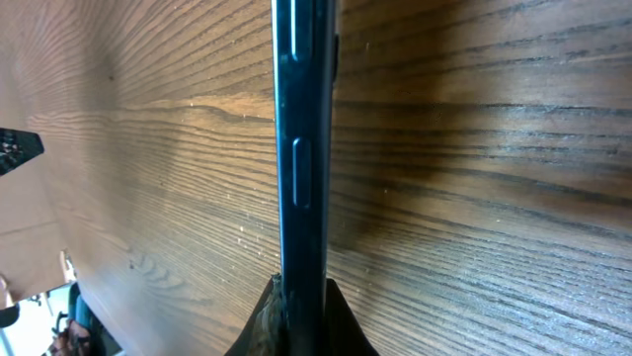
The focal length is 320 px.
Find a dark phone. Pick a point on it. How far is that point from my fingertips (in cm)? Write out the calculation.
Where the fingertips would meet: at (312, 294), depth: about 9.5 cm
Dark phone: at (303, 18), depth: about 5.6 cm
Forward = object depth - fingertip depth = 5.6 - 9.5 = -3.9 cm
Right of the fingertips: about -0.2 cm
Down from the fingertips: about -6.3 cm
Straight-line distance = sqrt(forward^2 + right^2 + down^2) = sqrt((-3.9)^2 + (-0.2)^2 + (-6.3)^2) = 7.4 cm
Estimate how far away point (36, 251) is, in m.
0.725
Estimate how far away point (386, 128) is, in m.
0.125
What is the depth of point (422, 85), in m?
0.112
